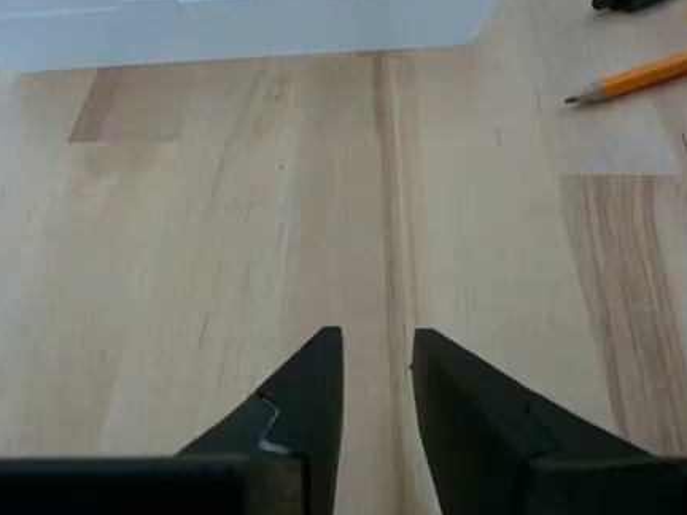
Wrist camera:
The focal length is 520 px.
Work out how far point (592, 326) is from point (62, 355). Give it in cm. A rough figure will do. 15 cm
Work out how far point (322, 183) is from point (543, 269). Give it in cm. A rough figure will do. 8 cm
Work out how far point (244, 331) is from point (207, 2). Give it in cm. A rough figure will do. 14 cm
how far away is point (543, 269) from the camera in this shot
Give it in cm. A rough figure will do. 16 cm
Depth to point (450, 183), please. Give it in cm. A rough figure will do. 18 cm
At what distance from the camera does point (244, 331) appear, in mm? 151 mm
